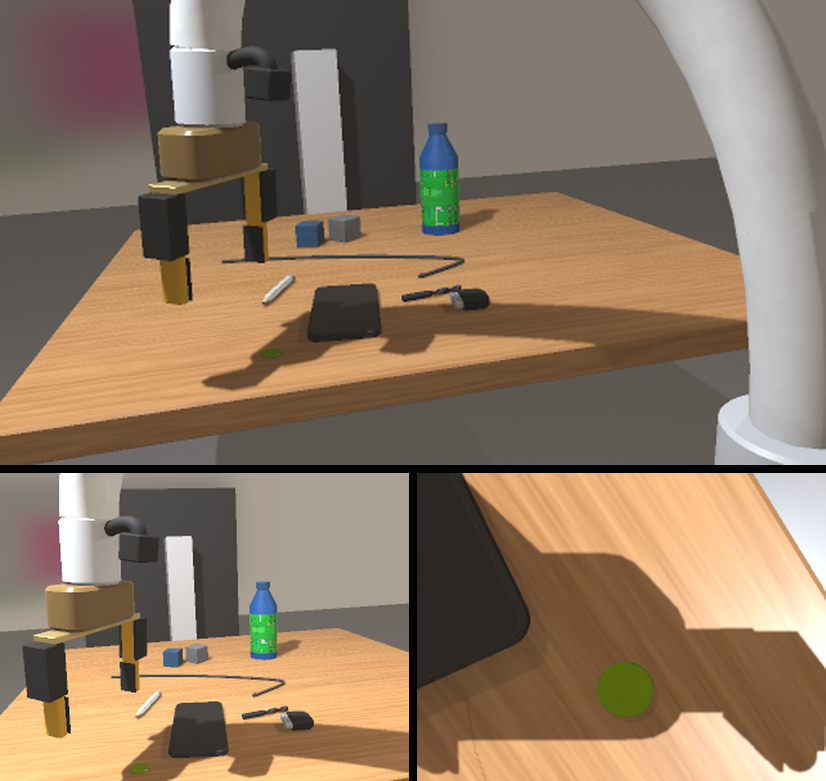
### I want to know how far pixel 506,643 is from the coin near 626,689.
Around 4.3cm.

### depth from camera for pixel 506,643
It's roughly 22.5cm from the lens.

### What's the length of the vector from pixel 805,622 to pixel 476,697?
It's about 11.8cm.

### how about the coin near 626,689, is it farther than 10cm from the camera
yes

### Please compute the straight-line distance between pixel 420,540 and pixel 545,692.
roughly 6.3cm

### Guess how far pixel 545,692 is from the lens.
The depth is 23.3cm.

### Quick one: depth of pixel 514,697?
About 23.4cm from the camera.

